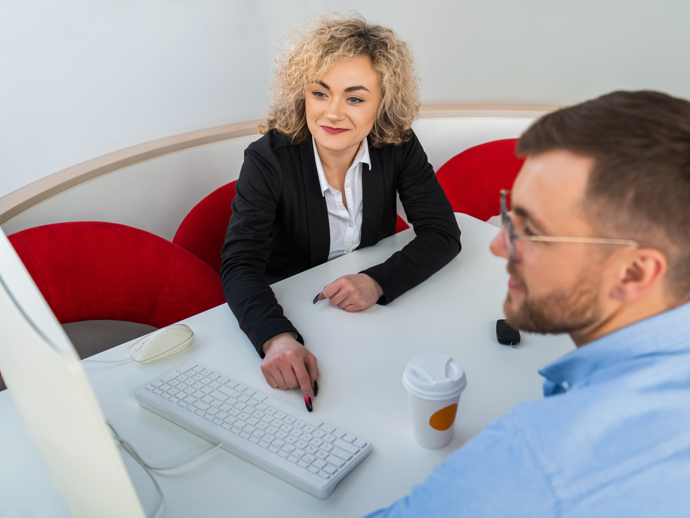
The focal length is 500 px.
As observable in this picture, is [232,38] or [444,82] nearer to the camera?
[232,38]

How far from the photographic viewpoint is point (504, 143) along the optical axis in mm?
2288

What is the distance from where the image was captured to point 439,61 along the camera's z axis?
2659 millimetres

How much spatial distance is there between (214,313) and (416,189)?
2.50 feet

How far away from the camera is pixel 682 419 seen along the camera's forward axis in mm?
495

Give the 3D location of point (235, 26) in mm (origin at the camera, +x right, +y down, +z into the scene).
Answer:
(-474, -1010, 2190)

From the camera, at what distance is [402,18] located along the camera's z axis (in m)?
2.56

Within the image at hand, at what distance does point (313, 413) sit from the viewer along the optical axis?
876 millimetres

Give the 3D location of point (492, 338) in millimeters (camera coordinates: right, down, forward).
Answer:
(311, 167, 1043)

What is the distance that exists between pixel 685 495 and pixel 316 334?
2.41ft

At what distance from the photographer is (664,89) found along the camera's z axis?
237 cm

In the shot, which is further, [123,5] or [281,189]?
[123,5]

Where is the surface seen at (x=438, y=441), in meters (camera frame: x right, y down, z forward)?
(0.15, 0.29, 0.79)

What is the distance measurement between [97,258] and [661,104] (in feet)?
4.55

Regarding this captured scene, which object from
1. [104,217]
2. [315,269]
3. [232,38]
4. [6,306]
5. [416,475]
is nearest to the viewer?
[6,306]

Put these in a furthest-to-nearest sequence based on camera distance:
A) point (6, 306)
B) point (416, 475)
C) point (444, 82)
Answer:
point (444, 82) > point (416, 475) > point (6, 306)

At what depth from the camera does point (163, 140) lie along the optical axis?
6.46 ft

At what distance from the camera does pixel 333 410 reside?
0.88 metres

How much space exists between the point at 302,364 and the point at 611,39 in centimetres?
235

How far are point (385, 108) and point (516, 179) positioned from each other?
92cm

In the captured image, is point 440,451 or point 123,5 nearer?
point 440,451

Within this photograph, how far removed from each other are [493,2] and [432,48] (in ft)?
1.18

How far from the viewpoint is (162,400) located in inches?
34.9
